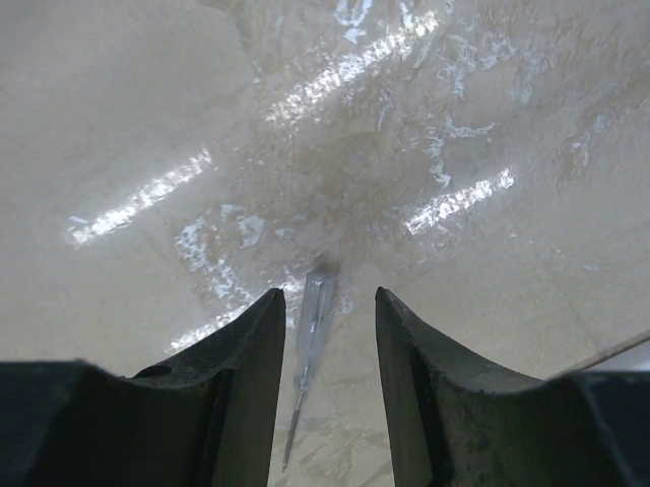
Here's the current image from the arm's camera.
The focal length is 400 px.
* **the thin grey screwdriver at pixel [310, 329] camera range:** 214 millimeters
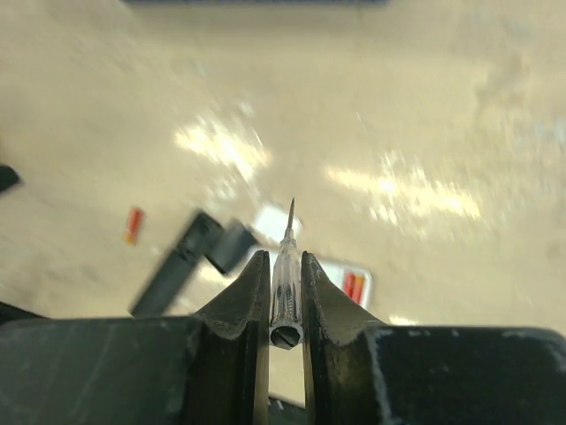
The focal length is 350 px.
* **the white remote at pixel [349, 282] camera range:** 365 millimeters
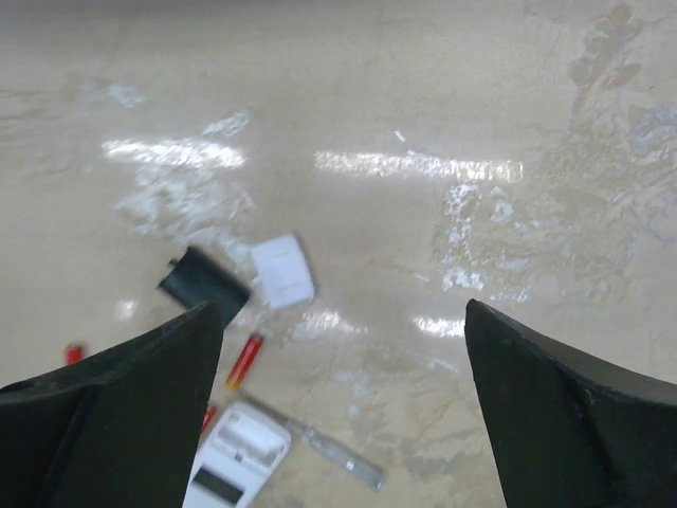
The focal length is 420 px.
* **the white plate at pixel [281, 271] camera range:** 298 millimeters
